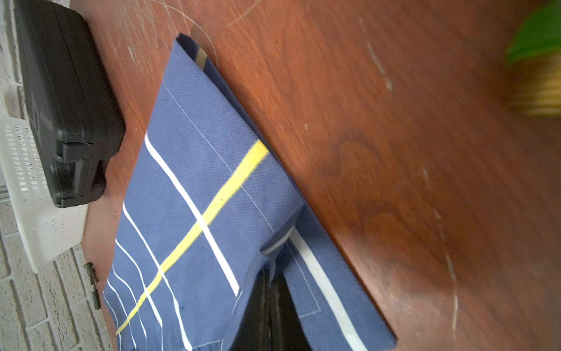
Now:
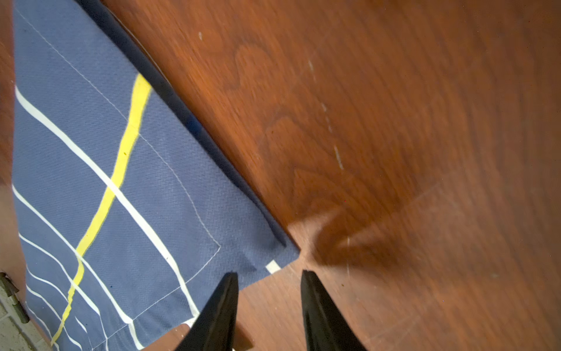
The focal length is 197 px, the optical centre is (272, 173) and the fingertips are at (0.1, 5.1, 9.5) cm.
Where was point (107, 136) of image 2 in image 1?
[208, 182]
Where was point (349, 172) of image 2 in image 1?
[463, 285]
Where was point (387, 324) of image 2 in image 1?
out of view
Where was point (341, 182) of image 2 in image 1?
[451, 292]
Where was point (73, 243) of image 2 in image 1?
[159, 260]
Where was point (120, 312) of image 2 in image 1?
[183, 335]
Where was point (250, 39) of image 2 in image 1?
[358, 138]
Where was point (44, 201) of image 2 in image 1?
[141, 221]
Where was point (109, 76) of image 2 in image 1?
[227, 138]
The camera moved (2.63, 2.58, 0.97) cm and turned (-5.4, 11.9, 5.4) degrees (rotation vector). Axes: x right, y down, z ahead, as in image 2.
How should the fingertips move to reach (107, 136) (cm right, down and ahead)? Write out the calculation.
In image 1: (208, 182)
Lens distortion: small
With the camera's turn undone = (208, 182) rotated by (5.4, -11.9, -5.4) degrees = (159, 172)
Parallax in x = 159 − 107 = 52 px
Pixels from centre = 159 − 272 = -113 px
Depth = (focal length × move right − pixels from centre × move ahead) ÷ parallax = (197 × 2.63 − (-113) × 0.97) ÷ 52 = (518.11 − (-109.61)) ÷ 52 = 627.72 ÷ 52 = 12.1 cm
Right of the camera ≈ -10.2 cm
Down from the camera ≈ -2.1 cm
Offset = (right, down, depth) − fingertips = (-10.2, -2.1, 12.1) − (0.1, 5.1, 9.5) = (-10.3, -7.2, 2.6) cm
Between the fingers? no
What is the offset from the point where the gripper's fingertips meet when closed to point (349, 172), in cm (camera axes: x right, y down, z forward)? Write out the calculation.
In image 1: (463, 285)
Lens distortion: small, but non-square pixels can throw off triangulation
Depth by eye ≈ 8.1 cm
Right of the camera = (x − centre x) × depth ÷ focal length = (349 − 272) × 8.1 ÷ 197 = 3.2 cm
Down from the camera = (y − centre y) × depth ÷ focal length = (172 − 173) × 8.1 ÷ 197 = 0.0 cm
Offset = (right, down, depth) − fingertips = (3.2, 0.0, 8.1) − (0.1, 5.1, 9.5) = (3.1, -5.1, -1.4) cm
Between the fingers? no
